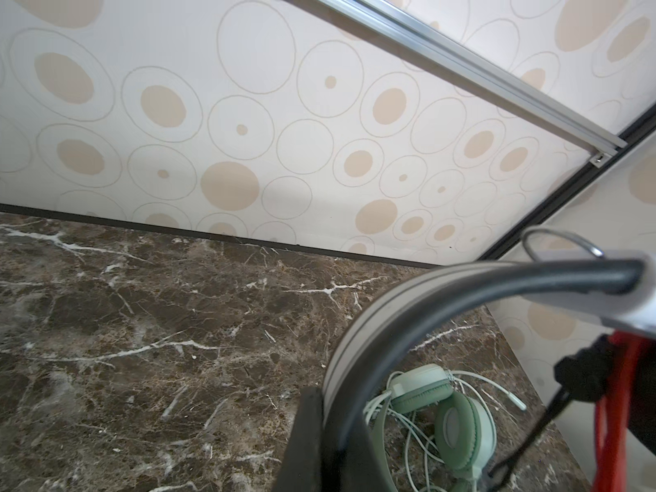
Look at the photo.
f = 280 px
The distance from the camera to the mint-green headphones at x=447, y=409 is 45.4 cm.
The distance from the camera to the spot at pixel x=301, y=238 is 65.6 cm.
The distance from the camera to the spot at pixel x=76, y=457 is 29.7 cm.
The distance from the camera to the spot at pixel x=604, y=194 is 63.6 cm.
